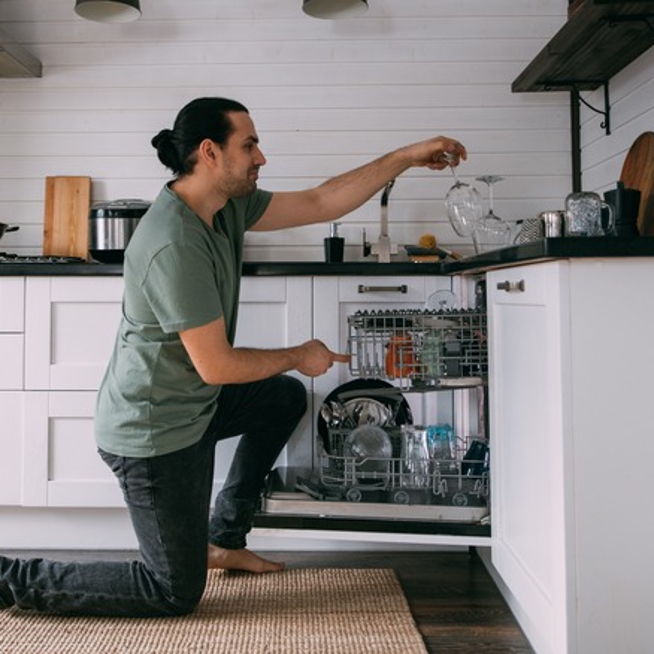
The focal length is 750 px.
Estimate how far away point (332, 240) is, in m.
2.809
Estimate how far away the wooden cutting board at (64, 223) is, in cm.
306.4
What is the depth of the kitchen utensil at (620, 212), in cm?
168.8
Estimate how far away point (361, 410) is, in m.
2.287
